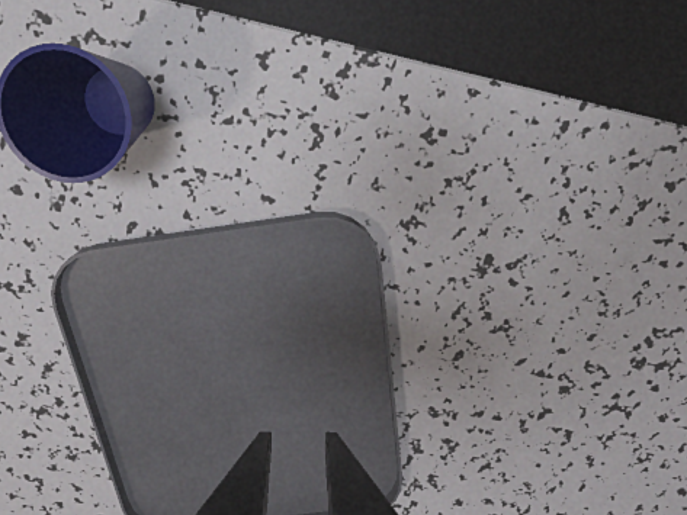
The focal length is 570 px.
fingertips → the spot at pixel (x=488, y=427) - 39.2 centimeters
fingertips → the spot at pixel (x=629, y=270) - 39.0 centimeters
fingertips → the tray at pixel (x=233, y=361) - 32.3 centimeters
